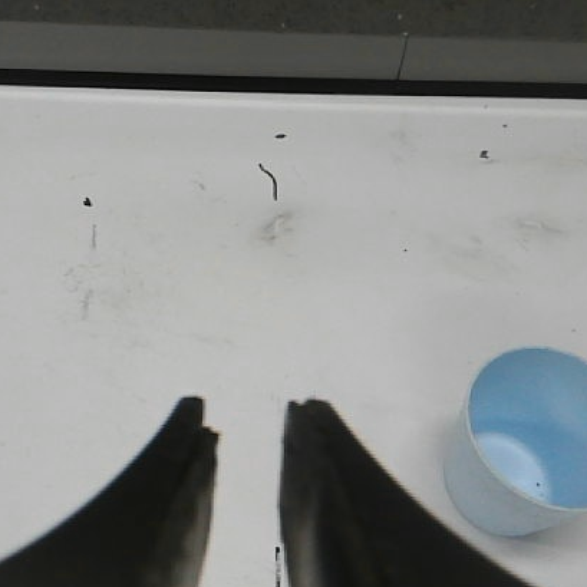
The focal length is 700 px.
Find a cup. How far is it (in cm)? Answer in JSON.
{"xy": [543, 449], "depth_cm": 37.9}
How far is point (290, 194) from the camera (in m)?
0.48
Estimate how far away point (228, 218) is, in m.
0.47
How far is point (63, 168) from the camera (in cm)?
49.0
